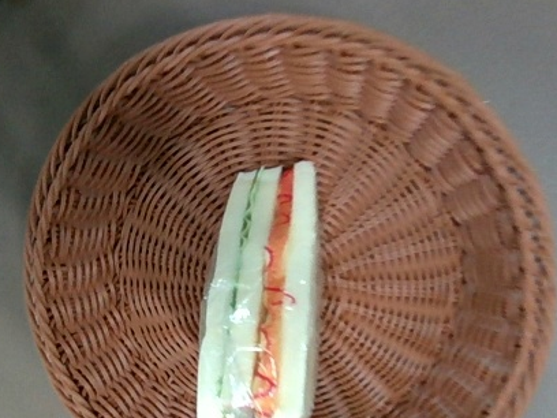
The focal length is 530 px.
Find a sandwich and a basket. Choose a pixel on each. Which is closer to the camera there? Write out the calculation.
Sandwich: pixel (264, 302), depth ≈ 25.0 cm
Basket: pixel (444, 269), depth ≈ 31.2 cm
Depths: 25.0 < 31.2
Answer: sandwich
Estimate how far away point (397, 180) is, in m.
0.305
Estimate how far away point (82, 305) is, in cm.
33.2
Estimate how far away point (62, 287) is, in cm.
31.9
